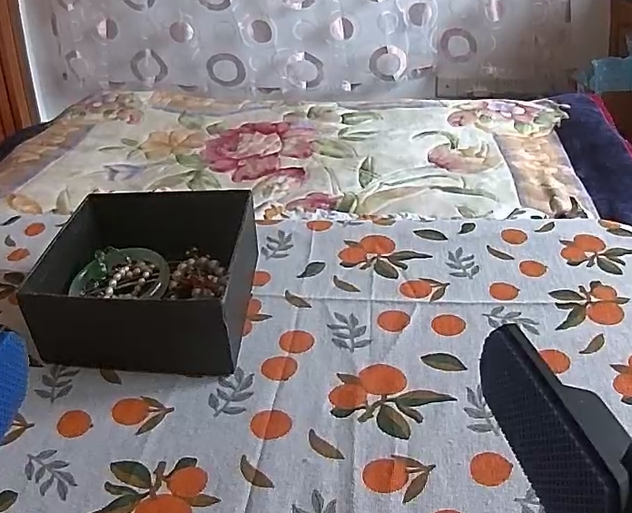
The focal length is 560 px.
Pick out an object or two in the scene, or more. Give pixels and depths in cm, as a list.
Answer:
- jewelry (158, 272): 36.1 cm

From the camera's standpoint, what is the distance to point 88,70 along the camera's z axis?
2171 mm

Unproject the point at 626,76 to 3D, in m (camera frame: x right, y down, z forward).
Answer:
(1.058, -0.554, 1.601)

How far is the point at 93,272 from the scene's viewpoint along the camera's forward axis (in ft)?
1.199

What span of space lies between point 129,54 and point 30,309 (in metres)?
2.117

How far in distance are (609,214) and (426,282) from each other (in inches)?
28.62

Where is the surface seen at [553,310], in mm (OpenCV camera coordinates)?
(157, 40, 348)

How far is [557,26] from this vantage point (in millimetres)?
1920

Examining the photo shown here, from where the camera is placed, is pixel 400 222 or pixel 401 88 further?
pixel 401 88

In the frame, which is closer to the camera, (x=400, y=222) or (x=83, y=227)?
(x=83, y=227)

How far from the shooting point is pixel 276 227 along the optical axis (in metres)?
0.454

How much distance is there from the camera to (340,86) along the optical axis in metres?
2.165

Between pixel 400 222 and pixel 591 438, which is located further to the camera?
pixel 400 222

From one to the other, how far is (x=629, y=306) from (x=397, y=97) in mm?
1952

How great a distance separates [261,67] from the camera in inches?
84.22

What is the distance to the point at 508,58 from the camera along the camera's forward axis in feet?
6.604

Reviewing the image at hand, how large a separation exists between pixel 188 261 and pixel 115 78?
211.4cm

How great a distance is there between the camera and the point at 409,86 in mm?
2142
